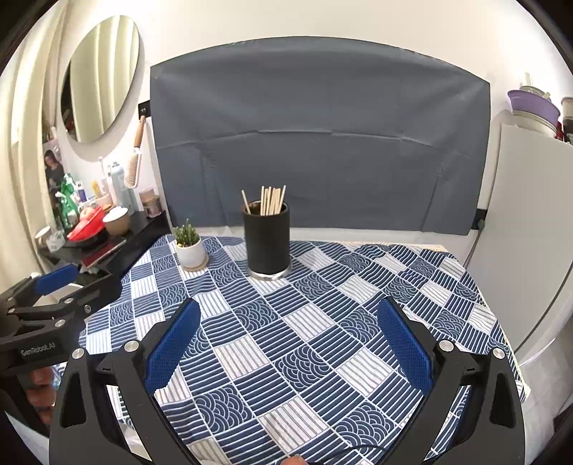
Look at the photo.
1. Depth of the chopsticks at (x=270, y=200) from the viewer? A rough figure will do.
53 cm
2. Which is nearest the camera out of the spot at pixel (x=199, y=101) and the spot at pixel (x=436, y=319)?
the spot at pixel (x=436, y=319)
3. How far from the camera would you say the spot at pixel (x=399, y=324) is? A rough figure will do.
9 cm
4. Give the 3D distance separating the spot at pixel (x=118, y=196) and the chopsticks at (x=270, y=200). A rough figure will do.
64 cm
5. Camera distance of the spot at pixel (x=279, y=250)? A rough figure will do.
50 cm
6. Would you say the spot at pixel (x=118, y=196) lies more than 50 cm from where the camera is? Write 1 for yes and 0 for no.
1
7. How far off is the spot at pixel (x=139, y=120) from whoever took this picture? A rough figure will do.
57 cm
